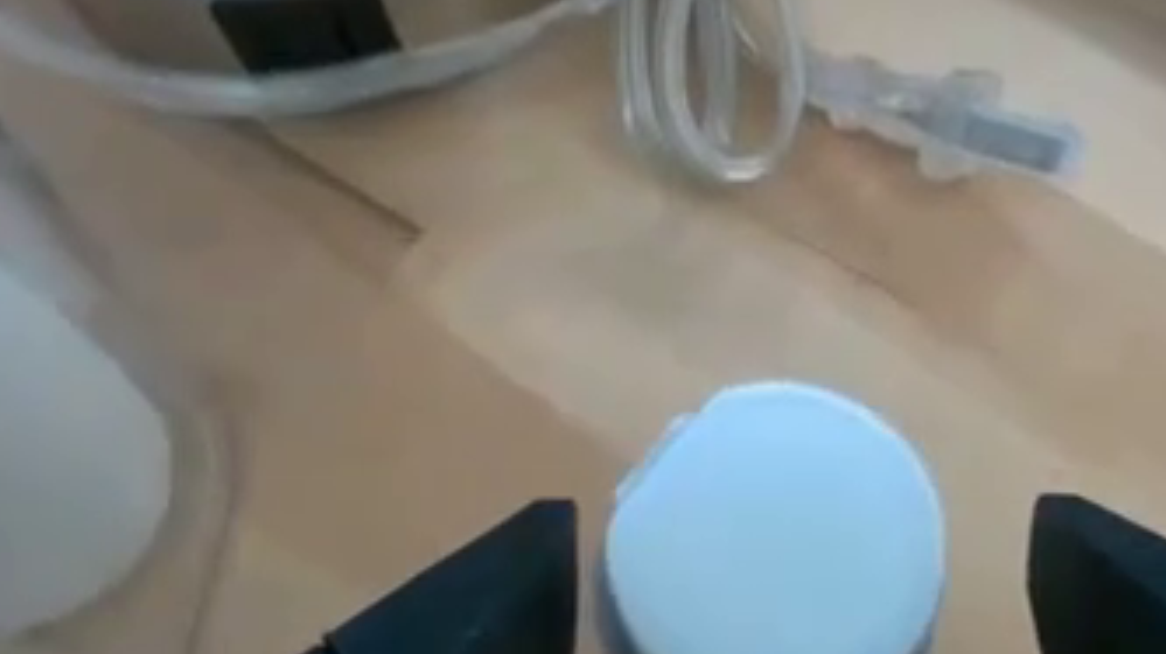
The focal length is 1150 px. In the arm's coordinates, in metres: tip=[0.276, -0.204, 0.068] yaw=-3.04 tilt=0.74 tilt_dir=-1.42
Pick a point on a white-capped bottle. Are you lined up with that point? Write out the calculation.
White-capped bottle: at (772, 554)
Going straight down, the gripper lands at: (831, 554)
Error right in the picture ≈ -0.005 m
Error up in the picture ≈ -0.004 m
Picture right, in the arm's axes = (cos(yaw), sin(yaw)) = (cos(-3.04), sin(-3.04)) = (-0.995, -0.101)
Picture up, in the arm's axes = (-sin(yaw), cos(yaw)) = (0.101, -0.995)
Move = error right × picture right + error up × picture up = -0.005 × (-0.995, -0.101) + (-0.004) × (0.101, -0.995) = (0.005, 0.004) m
New position = tip + move = (0.276, -0.204) + (0.005, 0.004) = (0.281, -0.200) m
Distance to move = √(0.005² + 0.004²) = 0.006 m
Lined up (within 0.02 m)? 0.006 < 0.02, so yes
